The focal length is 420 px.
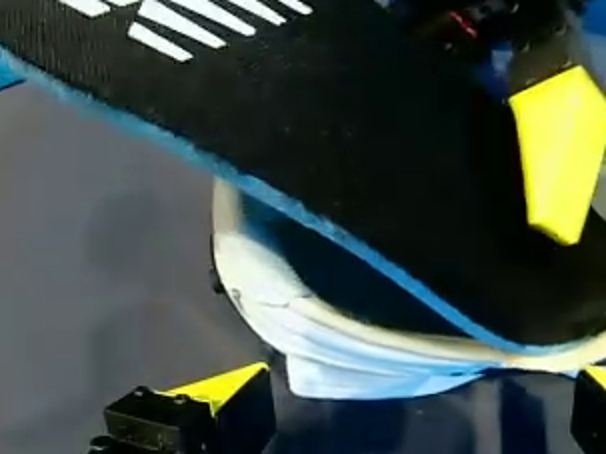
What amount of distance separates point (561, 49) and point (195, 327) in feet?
0.678

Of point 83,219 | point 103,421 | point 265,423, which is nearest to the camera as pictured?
point 265,423

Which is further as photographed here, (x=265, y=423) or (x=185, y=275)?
(x=185, y=275)

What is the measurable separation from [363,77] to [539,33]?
0.062 meters

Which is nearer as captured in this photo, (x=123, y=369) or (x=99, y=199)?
(x=123, y=369)

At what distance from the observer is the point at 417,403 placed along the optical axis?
17.8 cm

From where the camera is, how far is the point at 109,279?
24.4 cm

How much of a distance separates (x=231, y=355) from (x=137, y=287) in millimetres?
74

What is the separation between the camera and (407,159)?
0.081 m

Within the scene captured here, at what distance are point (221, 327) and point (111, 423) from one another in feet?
0.464

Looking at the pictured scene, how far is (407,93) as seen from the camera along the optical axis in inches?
3.46

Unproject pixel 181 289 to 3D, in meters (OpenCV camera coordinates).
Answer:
(-0.070, 0.034, 0.231)

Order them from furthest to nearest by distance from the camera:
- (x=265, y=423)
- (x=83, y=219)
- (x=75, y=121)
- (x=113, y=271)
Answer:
(x=75, y=121), (x=83, y=219), (x=113, y=271), (x=265, y=423)

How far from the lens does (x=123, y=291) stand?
9.39 inches

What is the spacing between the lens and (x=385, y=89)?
8.5 centimetres

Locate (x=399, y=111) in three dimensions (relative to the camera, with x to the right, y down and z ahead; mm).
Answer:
(19, -24, 85)

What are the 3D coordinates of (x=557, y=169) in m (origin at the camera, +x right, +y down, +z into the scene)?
(0.057, -0.013, 0.083)

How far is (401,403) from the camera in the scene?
0.180 metres

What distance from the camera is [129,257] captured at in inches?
9.78

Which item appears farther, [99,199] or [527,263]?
[99,199]

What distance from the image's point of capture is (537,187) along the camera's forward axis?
8.5 centimetres

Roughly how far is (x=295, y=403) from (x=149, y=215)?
0.146 meters

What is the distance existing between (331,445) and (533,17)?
192 mm
